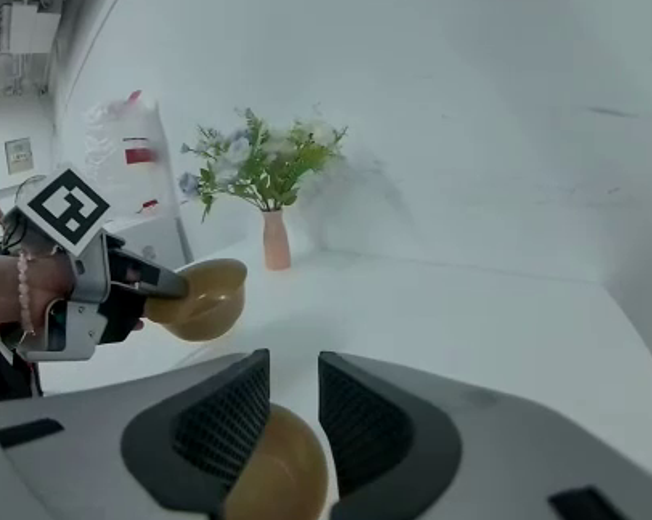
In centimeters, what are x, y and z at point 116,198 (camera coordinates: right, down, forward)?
(-82.8, -23.5, 73.3)

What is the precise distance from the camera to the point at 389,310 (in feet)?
1.221

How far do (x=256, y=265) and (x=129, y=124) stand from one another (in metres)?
0.828

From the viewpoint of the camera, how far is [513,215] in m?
0.389

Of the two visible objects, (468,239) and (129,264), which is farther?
(468,239)

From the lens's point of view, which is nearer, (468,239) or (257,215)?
(468,239)

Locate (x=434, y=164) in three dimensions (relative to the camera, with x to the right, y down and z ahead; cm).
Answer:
(20.8, -17.6, 42.4)

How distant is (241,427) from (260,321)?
0.281 meters

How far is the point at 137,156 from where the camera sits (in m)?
0.729

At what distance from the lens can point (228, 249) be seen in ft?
2.162

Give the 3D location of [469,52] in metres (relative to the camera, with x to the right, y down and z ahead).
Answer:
(0.263, -0.349, 0.308)

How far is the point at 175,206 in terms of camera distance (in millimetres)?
902

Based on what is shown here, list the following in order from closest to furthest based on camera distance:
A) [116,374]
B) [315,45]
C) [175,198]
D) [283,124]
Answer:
1. [116,374]
2. [315,45]
3. [283,124]
4. [175,198]

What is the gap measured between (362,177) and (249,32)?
49.8 cm

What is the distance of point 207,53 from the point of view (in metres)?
0.538

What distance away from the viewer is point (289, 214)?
24.79 inches

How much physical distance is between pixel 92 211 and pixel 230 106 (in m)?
0.600

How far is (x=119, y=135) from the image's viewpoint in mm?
663

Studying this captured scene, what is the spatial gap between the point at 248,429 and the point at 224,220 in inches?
30.62

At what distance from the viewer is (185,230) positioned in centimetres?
92.3

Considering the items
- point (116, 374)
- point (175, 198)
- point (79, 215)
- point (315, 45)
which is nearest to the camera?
point (79, 215)

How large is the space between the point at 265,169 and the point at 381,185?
0.789 feet

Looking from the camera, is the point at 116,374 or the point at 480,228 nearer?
the point at 116,374
